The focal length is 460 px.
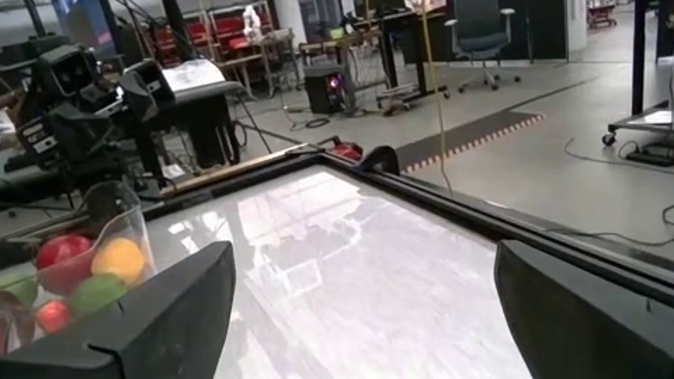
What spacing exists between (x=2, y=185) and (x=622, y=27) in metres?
6.582

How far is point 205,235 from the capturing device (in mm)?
616

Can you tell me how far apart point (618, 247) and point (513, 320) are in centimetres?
214.6

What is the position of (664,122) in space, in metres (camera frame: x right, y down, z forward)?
(1.940, -0.395, 2.741)

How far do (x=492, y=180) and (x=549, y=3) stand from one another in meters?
3.011

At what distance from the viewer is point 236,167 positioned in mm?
867

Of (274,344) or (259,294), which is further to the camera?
(259,294)

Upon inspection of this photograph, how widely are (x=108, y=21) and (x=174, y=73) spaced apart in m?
0.257

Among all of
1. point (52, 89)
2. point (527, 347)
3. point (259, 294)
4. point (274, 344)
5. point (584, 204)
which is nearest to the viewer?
point (527, 347)

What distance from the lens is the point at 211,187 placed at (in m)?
0.777

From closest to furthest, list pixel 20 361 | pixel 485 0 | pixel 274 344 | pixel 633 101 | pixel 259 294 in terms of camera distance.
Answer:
pixel 20 361
pixel 274 344
pixel 259 294
pixel 633 101
pixel 485 0

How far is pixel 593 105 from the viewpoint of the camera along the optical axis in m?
3.741

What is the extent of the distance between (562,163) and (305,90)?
3.361m

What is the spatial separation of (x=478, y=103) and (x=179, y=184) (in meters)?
4.166

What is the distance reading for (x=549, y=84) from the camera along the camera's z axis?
457.3 centimetres

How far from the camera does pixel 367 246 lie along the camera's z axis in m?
0.497

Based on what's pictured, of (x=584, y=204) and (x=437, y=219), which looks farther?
(x=584, y=204)

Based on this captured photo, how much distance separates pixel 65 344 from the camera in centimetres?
6.0

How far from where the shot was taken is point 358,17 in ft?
15.889

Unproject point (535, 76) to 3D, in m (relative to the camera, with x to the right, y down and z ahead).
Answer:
(2.156, -1.229, 5.012)

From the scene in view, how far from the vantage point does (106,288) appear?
41.5 centimetres

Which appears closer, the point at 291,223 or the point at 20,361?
the point at 20,361

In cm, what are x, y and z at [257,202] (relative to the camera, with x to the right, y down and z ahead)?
(-12.3, 2.1, 69.9)
